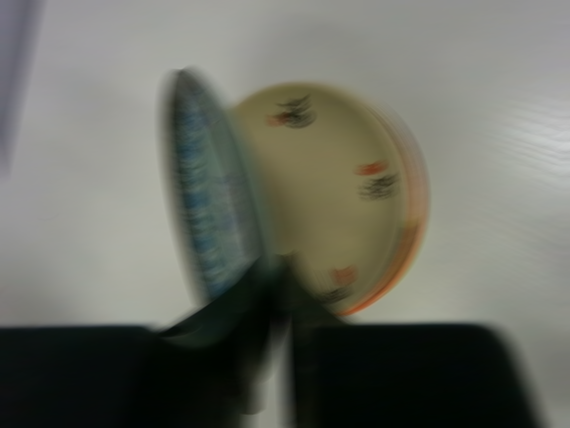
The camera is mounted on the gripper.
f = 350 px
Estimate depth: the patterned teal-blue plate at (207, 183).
Depth: 214 millimetres.
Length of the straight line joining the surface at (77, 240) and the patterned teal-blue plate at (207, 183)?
It comes to 265 millimetres.
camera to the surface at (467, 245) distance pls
About 223 millimetres.
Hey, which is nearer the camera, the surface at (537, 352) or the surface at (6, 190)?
The nearer one is the surface at (537, 352).
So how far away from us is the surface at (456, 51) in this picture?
221 millimetres, roughly.
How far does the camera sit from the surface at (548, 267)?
About 205 millimetres from the camera.
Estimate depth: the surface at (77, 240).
Depth: 394 millimetres.
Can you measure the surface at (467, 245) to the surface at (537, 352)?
Just about 74 millimetres.
